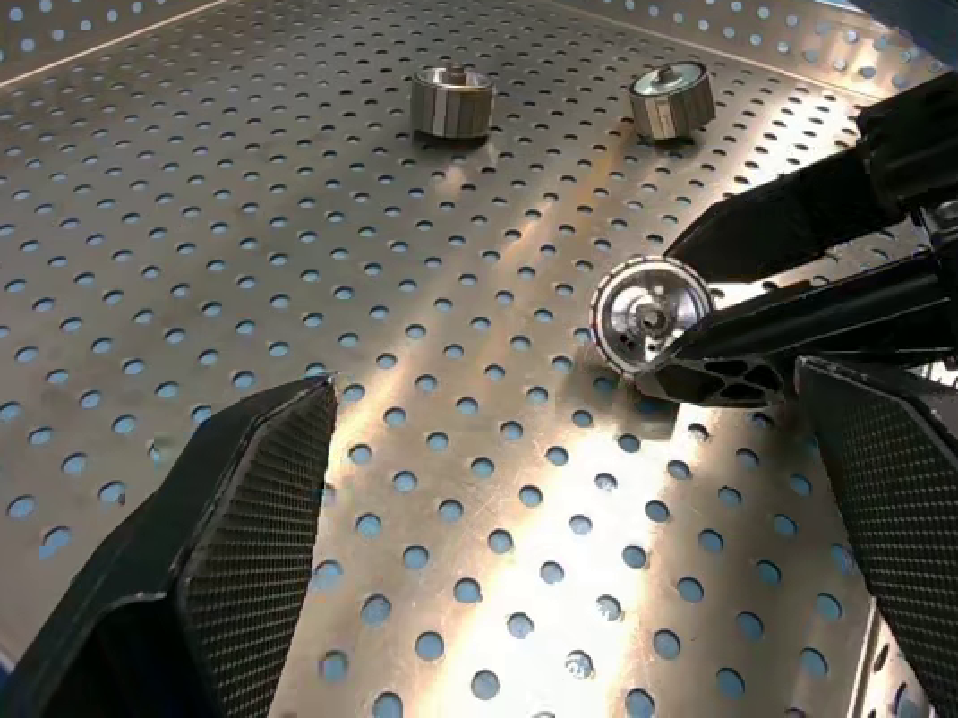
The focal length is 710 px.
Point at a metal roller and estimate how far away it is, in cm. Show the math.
Position in the image: (452, 99)
Edge pixels: (412, 101), (491, 101)
Span in the image = 491 - 412 = 79 px
Actual span ≈ 3.3 cm
Depth = focal length × actual span / span in the image = 710 × 3.3 / 79 = 29.7 cm
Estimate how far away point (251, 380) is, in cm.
21.1
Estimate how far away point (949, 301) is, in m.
0.145
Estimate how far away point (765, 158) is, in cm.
31.8
